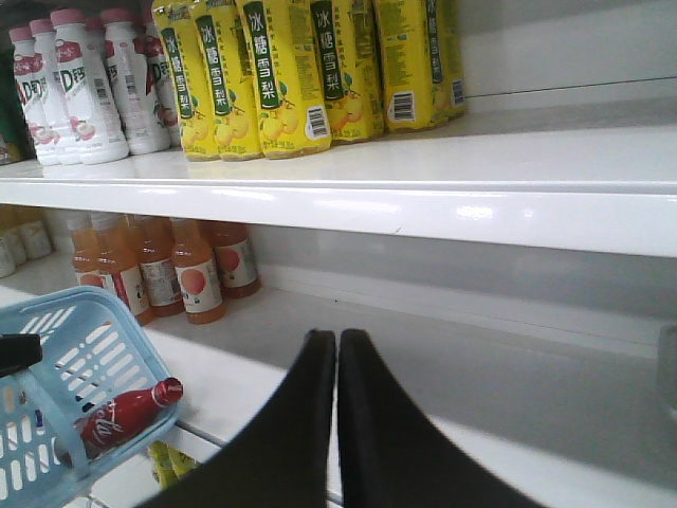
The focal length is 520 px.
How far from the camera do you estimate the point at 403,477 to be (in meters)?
0.06

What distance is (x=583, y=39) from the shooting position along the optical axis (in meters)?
0.54

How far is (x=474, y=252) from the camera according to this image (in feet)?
2.27

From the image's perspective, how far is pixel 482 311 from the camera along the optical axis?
722mm

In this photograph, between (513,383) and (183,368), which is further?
(183,368)

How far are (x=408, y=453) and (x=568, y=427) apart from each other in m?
0.54

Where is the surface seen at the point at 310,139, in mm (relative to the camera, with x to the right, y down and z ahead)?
(-24, -93, 492)

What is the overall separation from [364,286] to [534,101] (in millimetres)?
385

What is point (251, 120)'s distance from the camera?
1.704 feet

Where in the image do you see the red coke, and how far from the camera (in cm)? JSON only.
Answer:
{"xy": [122, 416], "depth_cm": 55.3}

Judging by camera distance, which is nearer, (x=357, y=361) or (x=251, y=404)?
(x=357, y=361)

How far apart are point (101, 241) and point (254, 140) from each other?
480mm

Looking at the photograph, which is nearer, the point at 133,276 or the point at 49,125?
the point at 49,125

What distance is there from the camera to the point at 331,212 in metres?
0.36

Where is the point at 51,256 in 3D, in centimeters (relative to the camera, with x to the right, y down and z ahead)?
(-71.7, 4.8, 132.4)

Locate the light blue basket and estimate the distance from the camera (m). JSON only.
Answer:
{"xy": [63, 359], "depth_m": 0.638}

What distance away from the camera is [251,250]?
3.164ft

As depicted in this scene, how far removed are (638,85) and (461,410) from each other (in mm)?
385

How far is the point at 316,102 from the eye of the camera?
0.50 metres
